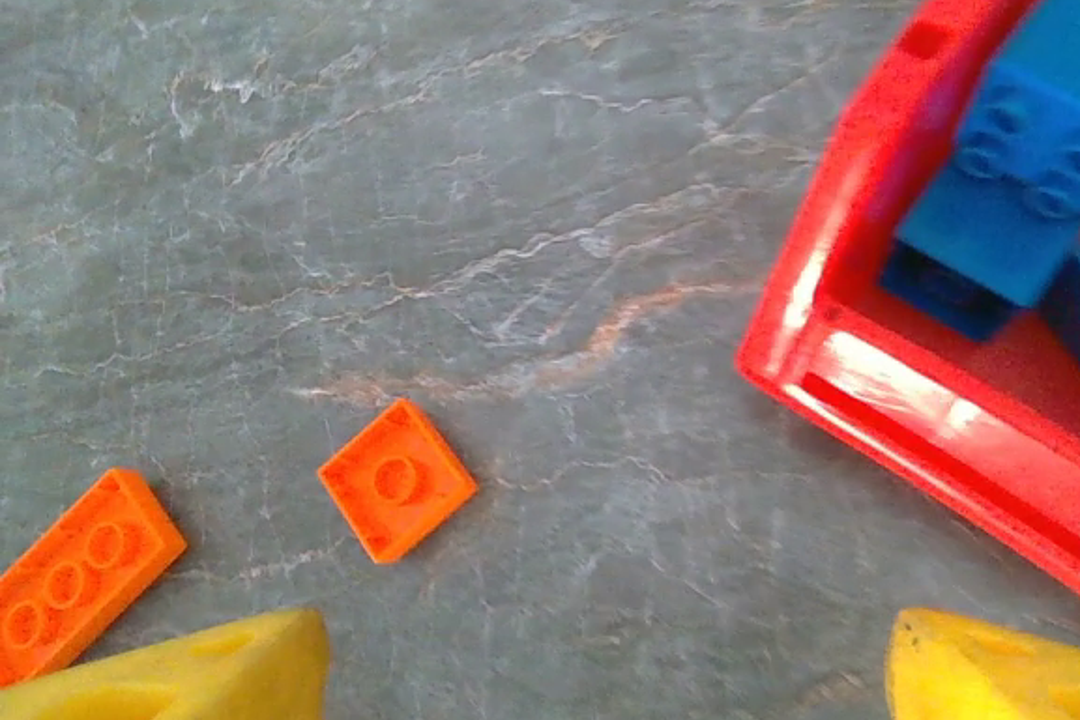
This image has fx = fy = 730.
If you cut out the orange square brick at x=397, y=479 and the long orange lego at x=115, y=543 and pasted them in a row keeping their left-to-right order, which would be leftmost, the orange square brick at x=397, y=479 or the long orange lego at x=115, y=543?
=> the long orange lego
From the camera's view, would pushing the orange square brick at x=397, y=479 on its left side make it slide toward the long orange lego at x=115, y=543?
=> no
